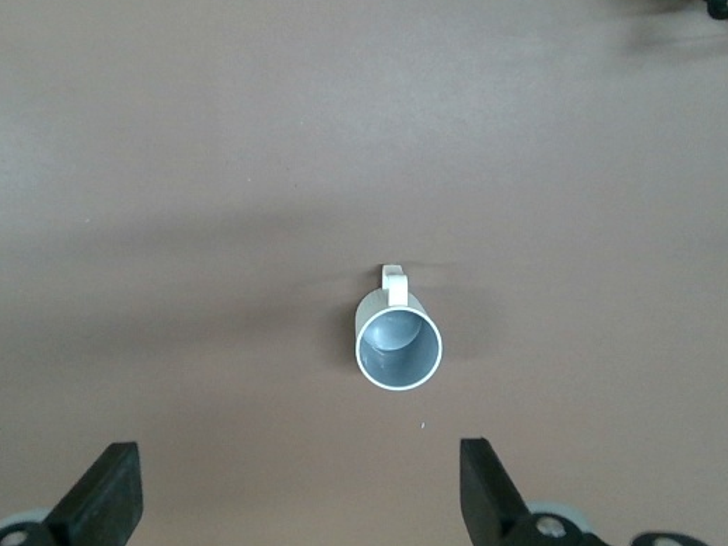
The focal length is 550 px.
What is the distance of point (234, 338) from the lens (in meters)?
0.608

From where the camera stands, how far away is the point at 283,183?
57.0 cm

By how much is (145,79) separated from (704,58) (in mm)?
573

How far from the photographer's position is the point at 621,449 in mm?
658

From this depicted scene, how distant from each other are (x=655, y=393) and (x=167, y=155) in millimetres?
607

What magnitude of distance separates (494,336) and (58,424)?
514mm

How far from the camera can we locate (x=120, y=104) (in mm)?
544

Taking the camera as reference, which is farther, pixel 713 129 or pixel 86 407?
pixel 86 407

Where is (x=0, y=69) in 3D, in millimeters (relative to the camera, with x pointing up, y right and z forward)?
(210, -375, 531)

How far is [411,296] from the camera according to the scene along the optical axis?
56.8cm

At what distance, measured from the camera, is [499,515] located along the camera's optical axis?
117 mm

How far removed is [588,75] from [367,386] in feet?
1.340

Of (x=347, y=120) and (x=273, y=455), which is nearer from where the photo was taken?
(x=347, y=120)

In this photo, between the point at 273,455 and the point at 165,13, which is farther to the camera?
the point at 273,455

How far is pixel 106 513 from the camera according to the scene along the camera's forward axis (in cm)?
12.6

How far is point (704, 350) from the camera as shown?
0.633 m

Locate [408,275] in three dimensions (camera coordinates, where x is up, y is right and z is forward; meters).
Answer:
(-0.003, 0.048, 0.600)

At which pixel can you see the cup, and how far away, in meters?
(399,345), 0.611 meters
